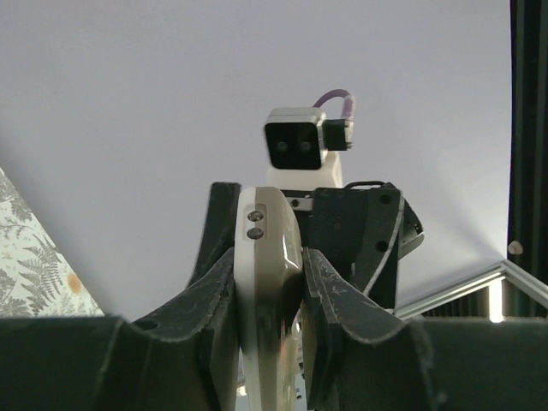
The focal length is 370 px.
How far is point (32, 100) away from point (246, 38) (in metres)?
0.361

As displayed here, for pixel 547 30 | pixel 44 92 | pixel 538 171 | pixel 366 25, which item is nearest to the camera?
pixel 44 92

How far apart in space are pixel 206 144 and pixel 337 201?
1.558 feet

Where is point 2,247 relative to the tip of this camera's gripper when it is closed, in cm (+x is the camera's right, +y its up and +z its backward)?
(-39.3, -4.0, -38.6)

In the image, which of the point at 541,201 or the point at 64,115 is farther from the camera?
the point at 541,201

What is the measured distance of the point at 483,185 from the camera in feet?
2.718

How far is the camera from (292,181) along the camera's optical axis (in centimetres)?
28.0

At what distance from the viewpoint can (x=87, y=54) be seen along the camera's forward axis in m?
0.589

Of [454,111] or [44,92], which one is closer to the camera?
[44,92]

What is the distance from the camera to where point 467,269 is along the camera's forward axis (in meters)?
0.928

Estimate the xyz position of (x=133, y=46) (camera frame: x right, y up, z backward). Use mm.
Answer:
(-227, 257, -598)

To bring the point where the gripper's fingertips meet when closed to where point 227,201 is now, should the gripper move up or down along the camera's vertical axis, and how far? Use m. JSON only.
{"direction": "up", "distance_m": 0.023}

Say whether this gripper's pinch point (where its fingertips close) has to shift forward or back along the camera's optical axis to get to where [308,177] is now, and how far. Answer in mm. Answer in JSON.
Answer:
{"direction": "forward", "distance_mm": 129}

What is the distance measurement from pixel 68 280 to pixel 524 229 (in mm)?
2756

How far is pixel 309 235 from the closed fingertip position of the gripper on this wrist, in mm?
104

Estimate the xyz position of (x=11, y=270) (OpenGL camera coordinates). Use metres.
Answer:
(-0.380, -0.094, -0.535)

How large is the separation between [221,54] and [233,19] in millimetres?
59

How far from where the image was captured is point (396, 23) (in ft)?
2.142

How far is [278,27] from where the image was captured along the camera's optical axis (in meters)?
0.627

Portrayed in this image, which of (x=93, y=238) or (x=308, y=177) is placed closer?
(x=308, y=177)

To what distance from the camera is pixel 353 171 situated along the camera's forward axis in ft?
2.483

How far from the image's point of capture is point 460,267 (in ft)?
3.023

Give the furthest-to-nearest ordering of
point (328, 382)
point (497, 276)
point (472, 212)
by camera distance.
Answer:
1. point (497, 276)
2. point (472, 212)
3. point (328, 382)

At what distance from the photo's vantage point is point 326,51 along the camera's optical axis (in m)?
0.654

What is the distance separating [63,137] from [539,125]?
2450 millimetres

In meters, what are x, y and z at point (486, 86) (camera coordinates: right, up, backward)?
(0.429, 0.241, -0.730)
